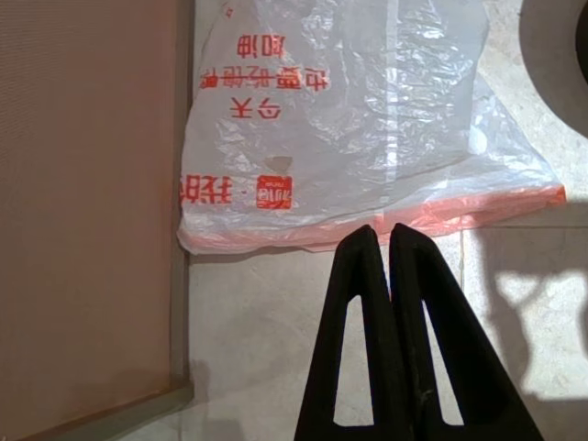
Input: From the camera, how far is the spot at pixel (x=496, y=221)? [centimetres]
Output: 66.4
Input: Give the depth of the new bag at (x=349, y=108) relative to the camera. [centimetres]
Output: 58.3
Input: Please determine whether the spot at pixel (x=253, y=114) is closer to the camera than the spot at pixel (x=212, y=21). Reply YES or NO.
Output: YES
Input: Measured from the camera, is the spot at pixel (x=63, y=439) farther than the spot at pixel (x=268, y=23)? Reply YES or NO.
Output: NO
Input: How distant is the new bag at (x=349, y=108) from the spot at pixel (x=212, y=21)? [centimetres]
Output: 23.9
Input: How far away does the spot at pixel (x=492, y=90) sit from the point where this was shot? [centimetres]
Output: 64.0
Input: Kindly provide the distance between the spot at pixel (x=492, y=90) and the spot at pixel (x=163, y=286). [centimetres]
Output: 39.5
